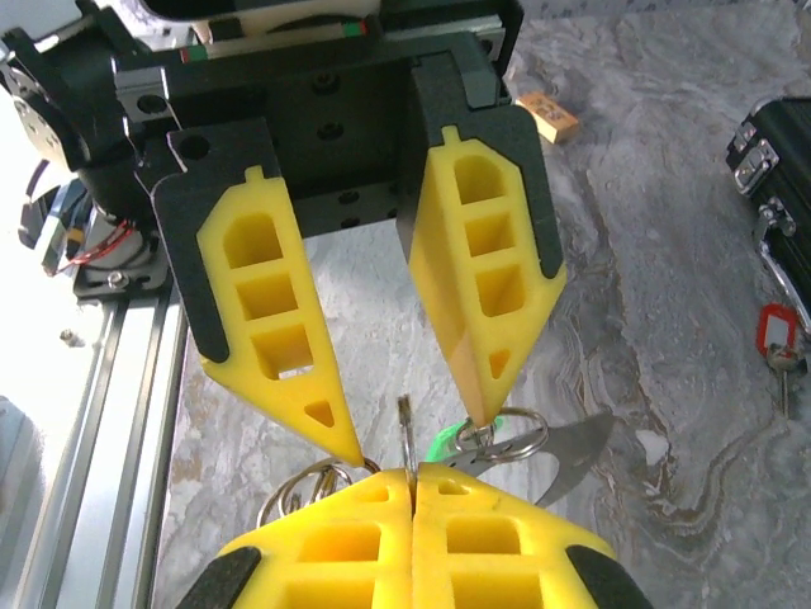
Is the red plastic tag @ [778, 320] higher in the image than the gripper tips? Yes.
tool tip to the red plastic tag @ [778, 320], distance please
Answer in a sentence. The Euclidean distance from the gripper fingertips to the red plastic tag @ [778, 320] is 14.4 inches.
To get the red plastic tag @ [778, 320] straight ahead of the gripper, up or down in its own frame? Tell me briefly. Move down.
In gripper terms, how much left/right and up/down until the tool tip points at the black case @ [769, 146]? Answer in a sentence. Before approaching the black case @ [769, 146], the arm must first move 10.9 inches right and 0.9 inches up.
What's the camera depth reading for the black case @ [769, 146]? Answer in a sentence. The distance between the lens and the black case @ [769, 146] is 14.7 inches.
